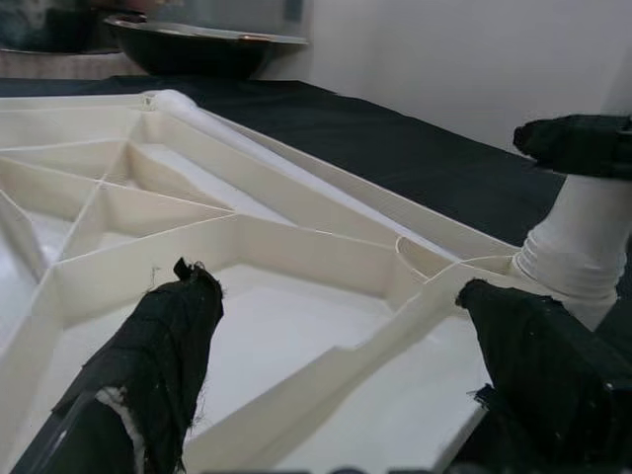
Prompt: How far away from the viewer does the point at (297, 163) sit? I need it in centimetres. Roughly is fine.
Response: Around 35 cm.

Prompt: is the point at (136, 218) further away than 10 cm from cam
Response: Yes

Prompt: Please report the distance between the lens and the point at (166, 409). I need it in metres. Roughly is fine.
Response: 0.07 m.

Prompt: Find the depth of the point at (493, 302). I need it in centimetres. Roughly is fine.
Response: I'd estimate 9 cm.

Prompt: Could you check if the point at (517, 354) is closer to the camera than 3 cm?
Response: No

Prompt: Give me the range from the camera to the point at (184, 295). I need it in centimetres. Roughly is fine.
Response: Approximately 8 cm.

